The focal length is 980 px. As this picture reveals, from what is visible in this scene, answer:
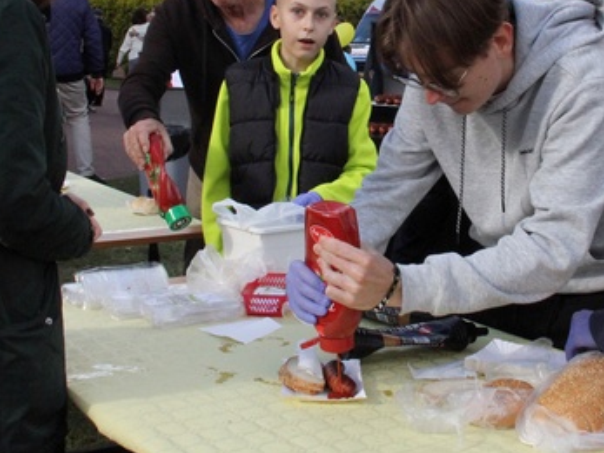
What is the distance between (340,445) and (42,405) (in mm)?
511

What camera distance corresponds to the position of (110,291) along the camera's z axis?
2.38 metres

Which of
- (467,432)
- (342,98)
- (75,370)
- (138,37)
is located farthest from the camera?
(138,37)

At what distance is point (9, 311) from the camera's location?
164cm

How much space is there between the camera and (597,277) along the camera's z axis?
1867 millimetres

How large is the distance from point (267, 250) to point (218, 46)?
1.27m

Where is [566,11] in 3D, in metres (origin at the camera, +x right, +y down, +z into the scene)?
(0.50, -0.41, 1.80)

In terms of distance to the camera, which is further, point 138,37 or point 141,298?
point 138,37

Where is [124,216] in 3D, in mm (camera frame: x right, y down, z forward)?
(-662, -39, 3772)

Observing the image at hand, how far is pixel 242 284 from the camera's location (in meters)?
2.42

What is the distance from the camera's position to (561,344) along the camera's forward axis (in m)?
2.02

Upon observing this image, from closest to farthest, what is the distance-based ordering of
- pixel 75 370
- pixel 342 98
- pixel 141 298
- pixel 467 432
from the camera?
pixel 467 432 < pixel 75 370 < pixel 141 298 < pixel 342 98

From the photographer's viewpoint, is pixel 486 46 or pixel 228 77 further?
pixel 228 77

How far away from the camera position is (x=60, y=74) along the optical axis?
23.7ft

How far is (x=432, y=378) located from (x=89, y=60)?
6.08 meters

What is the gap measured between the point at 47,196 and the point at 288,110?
60.0 inches

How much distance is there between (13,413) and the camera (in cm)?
165

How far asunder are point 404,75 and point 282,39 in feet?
4.38

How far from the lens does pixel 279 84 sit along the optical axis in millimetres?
3043

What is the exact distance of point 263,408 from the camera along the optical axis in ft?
5.64

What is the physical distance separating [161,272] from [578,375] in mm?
1279

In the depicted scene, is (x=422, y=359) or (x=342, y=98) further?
(x=342, y=98)

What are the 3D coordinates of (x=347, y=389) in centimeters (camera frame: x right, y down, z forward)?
(8, 28, 173)
